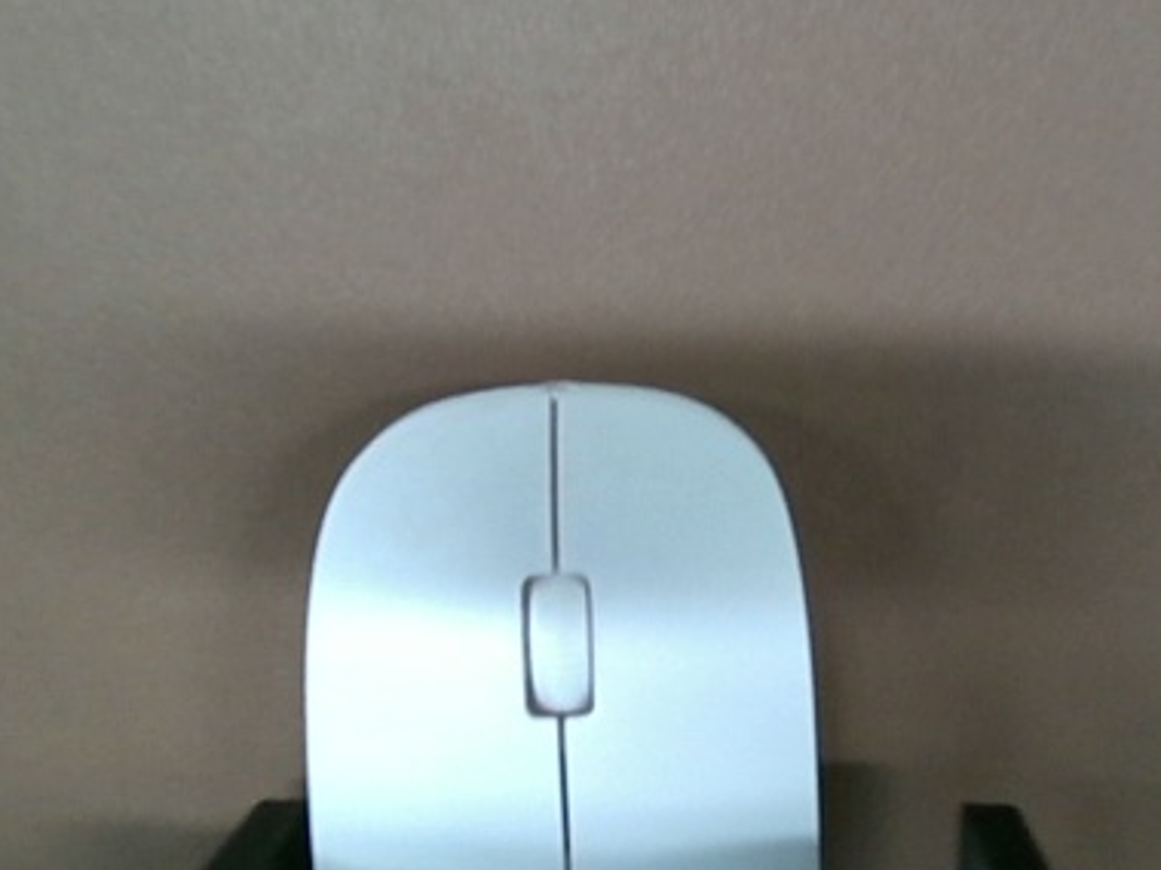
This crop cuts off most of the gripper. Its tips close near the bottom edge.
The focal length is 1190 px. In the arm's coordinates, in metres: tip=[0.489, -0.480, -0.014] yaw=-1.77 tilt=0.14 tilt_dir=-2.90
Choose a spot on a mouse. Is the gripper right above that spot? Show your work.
Mouse: at (562, 767)
Spot straight below the gripper: (639, 842)
Offset right in the image ≈ -0.008 m
Offset up in the image ≈ 0.025 m
Image right, in the arm's axes = (cos(yaw), sin(yaw)) = (cos(-1.77), sin(-1.77)) = (-0.198, -0.980)
Image up, in the arm's axes = (-sin(yaw), cos(yaw)) = (0.980, -0.198)
Move = offset right × image right + offset up × image up = -0.008 × (-0.198, -0.980) + 0.025 × (0.980, -0.198) = (0.026, 0.003) m
New position = tip + move = (0.489, -0.480) + (0.026, 0.003) = (0.515, -0.477) m
Length of the move = √(0.026² + 0.003²) = 0.026 m
Lined up (within 0.02 m)? 0.026 ≥ 0.02, so no
